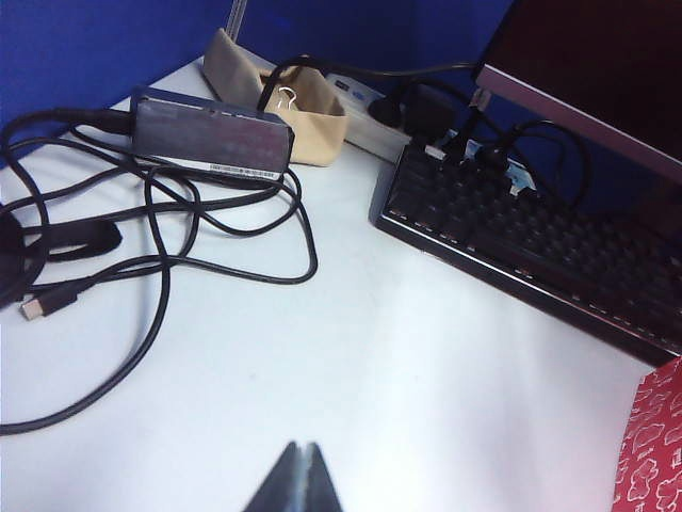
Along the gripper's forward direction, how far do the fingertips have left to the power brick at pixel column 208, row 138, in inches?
Around 10.7 in forward.

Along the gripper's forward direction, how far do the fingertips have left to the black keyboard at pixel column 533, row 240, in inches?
Around 12.8 in forward.

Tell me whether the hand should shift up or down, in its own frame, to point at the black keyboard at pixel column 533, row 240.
Shift down.

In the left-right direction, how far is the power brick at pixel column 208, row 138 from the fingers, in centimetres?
9.3 cm to the left or so.

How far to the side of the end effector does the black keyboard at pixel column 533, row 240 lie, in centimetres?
About 17.1 cm to the right.

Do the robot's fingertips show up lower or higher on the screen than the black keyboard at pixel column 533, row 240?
The robot's fingertips are lower in the picture.

